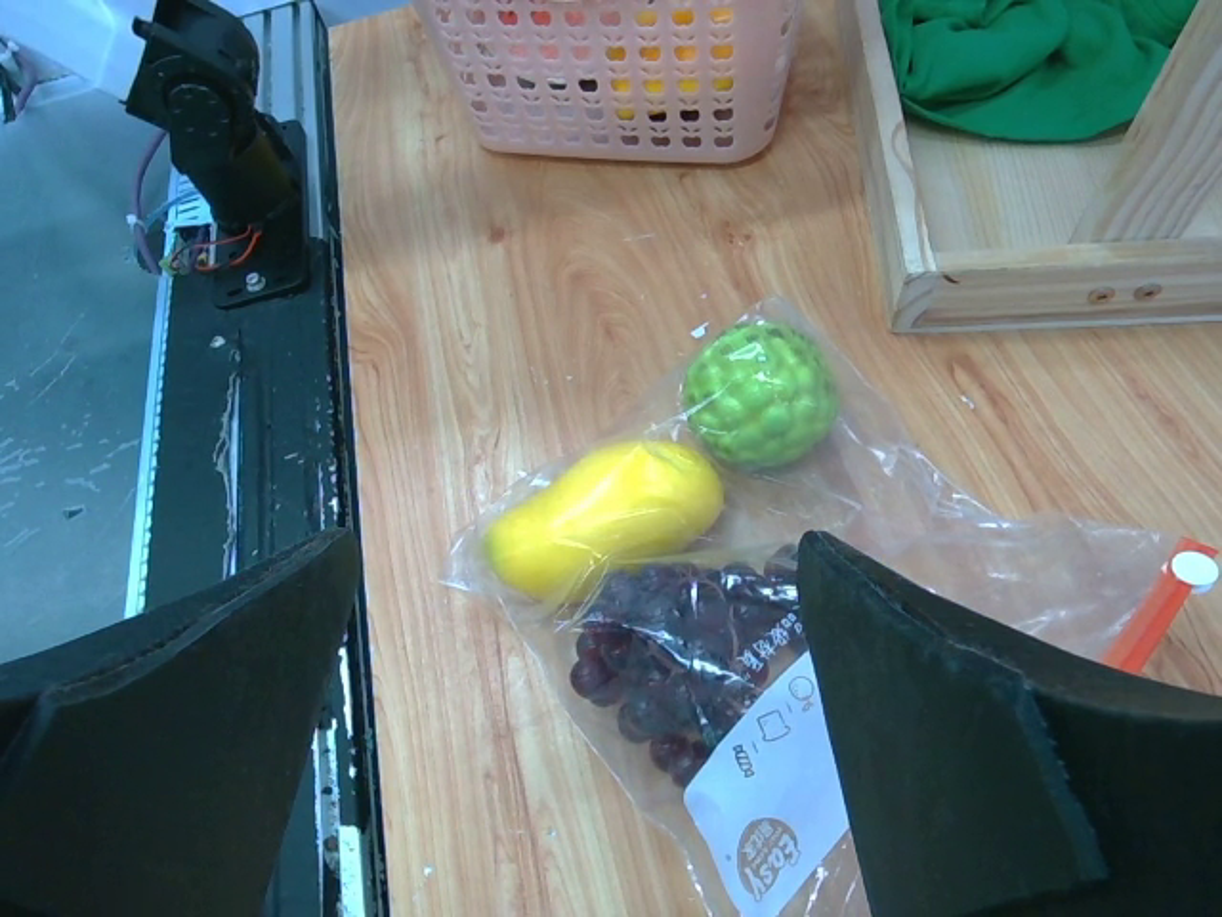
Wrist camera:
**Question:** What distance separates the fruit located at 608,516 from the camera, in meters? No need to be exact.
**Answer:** 0.35 m

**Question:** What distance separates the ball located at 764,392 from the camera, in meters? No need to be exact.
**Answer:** 0.35 m

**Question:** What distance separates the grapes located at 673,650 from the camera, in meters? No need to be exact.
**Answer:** 0.30 m

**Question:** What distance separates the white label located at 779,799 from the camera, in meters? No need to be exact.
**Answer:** 0.26 m

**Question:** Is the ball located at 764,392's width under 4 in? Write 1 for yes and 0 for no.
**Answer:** 1

